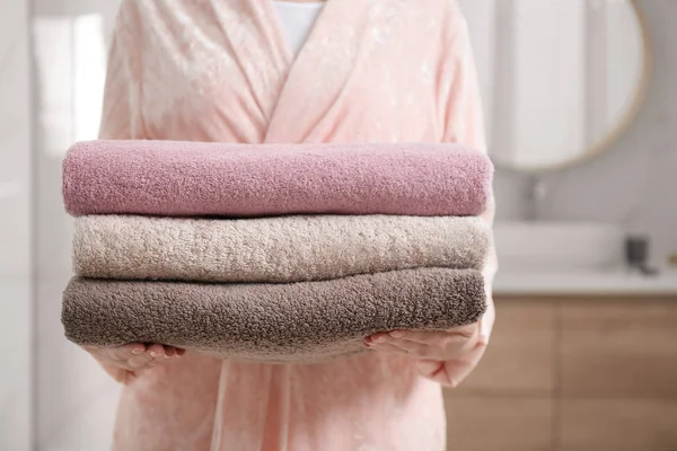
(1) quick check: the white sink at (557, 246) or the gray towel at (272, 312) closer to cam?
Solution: The gray towel
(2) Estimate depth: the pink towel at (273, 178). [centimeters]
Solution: Approximately 94.7 cm
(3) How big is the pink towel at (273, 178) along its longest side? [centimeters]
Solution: Approximately 36.5 cm
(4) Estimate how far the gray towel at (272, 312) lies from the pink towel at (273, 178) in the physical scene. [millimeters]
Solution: Approximately 114 mm
